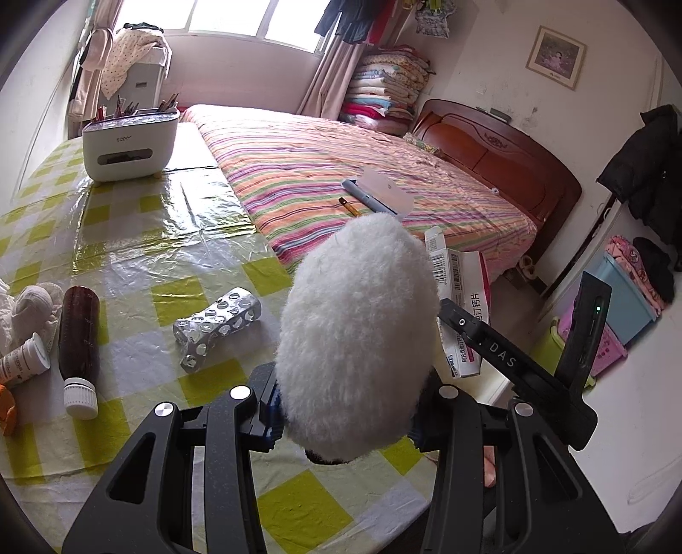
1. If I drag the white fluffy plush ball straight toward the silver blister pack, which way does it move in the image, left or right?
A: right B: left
B
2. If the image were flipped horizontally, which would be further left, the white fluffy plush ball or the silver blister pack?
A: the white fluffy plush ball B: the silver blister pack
A
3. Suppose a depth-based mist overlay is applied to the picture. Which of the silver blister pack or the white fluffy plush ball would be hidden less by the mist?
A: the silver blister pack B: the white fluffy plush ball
B
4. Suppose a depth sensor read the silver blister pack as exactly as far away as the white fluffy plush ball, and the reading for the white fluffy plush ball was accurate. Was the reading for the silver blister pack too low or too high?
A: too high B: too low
B
